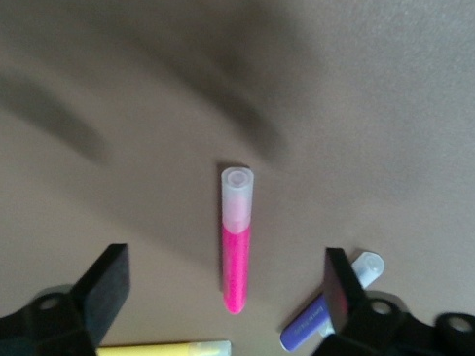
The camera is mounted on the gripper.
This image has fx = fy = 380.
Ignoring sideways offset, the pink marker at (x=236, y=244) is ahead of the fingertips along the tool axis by 42 mm.
